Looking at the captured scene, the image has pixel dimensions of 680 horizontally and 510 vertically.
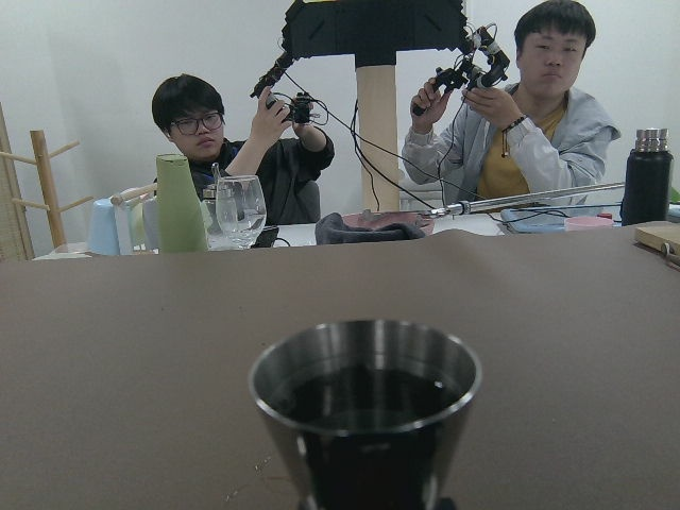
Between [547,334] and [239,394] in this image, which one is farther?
[547,334]

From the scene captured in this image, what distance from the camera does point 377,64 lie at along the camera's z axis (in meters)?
1.193

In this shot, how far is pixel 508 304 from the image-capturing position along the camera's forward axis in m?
0.438

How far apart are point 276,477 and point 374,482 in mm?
171

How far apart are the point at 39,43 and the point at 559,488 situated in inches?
111.45

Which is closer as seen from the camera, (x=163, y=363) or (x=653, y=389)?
(x=653, y=389)

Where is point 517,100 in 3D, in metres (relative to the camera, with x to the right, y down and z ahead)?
(0.515, -0.457, 1.434)

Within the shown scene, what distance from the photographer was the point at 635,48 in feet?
7.888

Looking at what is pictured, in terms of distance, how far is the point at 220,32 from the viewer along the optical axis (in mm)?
2344

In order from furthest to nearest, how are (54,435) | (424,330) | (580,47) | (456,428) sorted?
(580,47)
(54,435)
(424,330)
(456,428)

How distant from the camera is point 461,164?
158.4cm

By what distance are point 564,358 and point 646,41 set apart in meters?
2.699

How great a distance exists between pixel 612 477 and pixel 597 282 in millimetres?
293

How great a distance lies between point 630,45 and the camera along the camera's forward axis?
2400 mm

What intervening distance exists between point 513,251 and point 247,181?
1.302ft

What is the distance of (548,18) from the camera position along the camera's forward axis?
1.261 m

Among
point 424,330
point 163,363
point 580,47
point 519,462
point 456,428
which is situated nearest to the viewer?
point 456,428

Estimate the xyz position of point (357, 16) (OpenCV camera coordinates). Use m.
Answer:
(0.040, -0.566, 1.157)

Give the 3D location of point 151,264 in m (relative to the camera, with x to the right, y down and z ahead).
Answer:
(-0.245, 0.008, 0.641)

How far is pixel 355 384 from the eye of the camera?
0.124 meters

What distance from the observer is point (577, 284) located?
1.567 ft

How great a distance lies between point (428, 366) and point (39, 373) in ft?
1.147

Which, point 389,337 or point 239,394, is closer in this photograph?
point 389,337
